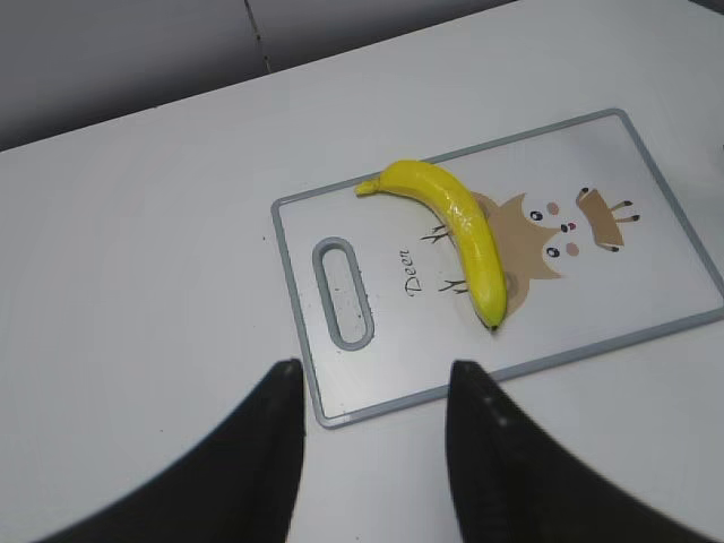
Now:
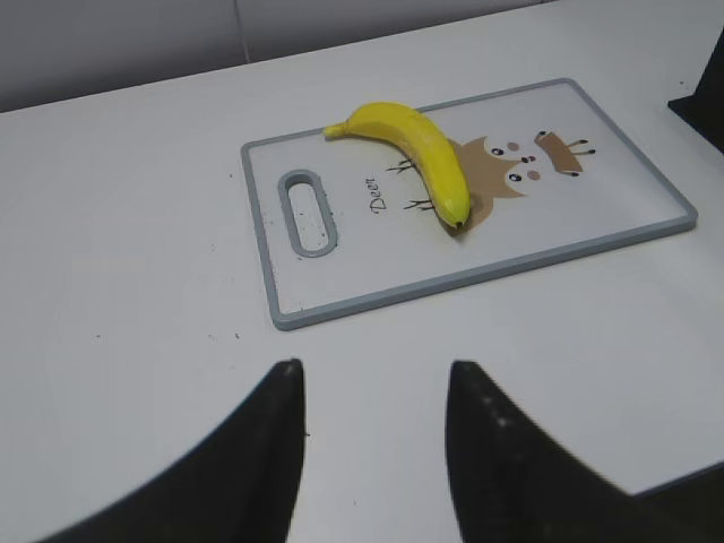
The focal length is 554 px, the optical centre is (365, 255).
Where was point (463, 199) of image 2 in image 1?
[499, 297]
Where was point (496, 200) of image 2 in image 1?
[531, 282]
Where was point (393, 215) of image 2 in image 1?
[428, 299]
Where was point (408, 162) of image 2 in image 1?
[443, 228]
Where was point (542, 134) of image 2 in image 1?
[585, 191]
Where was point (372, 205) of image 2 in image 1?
[407, 285]
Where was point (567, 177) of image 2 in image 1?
[606, 252]
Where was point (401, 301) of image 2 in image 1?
[435, 402]
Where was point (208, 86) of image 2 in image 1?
[232, 114]
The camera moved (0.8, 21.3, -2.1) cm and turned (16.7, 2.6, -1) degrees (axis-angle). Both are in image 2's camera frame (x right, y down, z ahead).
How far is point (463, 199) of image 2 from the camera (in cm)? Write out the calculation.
Match in image 1: (499, 297)
Lens distortion: small
Without the rotation = (499, 297) rotated by (-16.7, -2.6, 1) degrees = (478, 469)
Shift in y = 469 - 199 = 270 px
Pixels from centre = 469 - 255 = 214 px
Depth = (focal length · move down - pixels from centre · move ahead) / shift = (554 · 21.3 - 214 · (-2.1)) / 270 = (11800.2 - (-449.4)) / 270 = 12249.6 / 270 = 45.4 cm
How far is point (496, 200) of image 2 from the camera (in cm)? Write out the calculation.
Match in image 1: (531, 282)
Lens distortion: small
Without the rotation = (531, 282) rotated by (-16.7, -2.6, 1) degrees = (511, 453)
Shift in y = 453 - 200 = 253 px
Pixels from centre = 453 - 255 = 198 px
Depth = (focal length · move down - pixels from centre · move ahead) / shift = (554 · 21.3 - 198 · (-2.1)) / 253 = (11800.2 - (-415.8)) / 253 = 12216 / 253 = 48.3 cm
